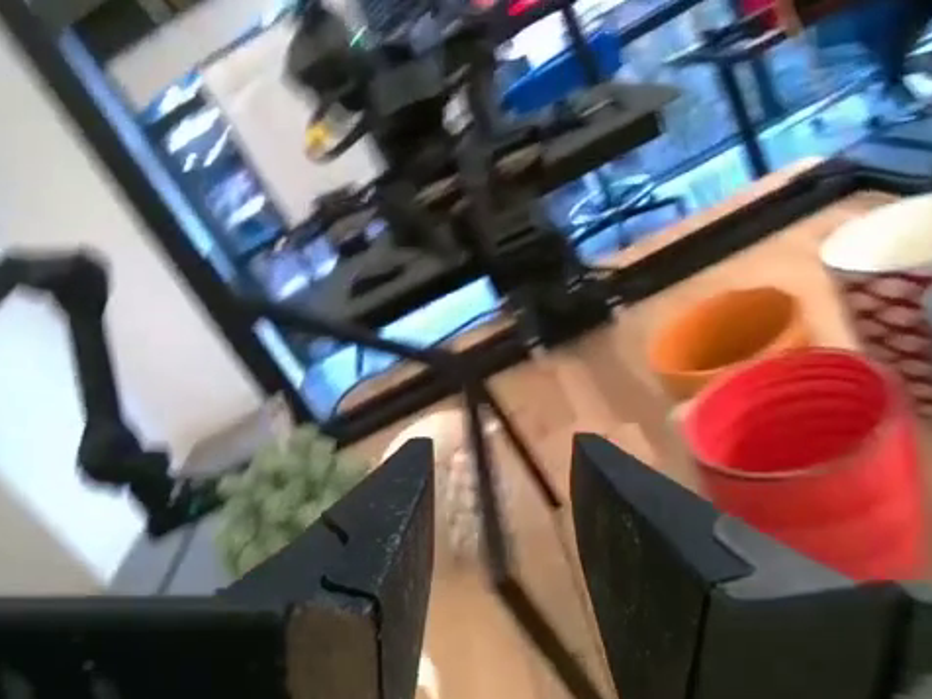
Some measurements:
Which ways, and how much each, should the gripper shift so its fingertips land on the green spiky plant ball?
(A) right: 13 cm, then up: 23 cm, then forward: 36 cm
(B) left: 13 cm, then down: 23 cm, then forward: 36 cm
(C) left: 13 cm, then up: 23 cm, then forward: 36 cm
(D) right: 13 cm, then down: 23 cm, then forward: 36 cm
(B) left: 13 cm, then down: 23 cm, then forward: 36 cm
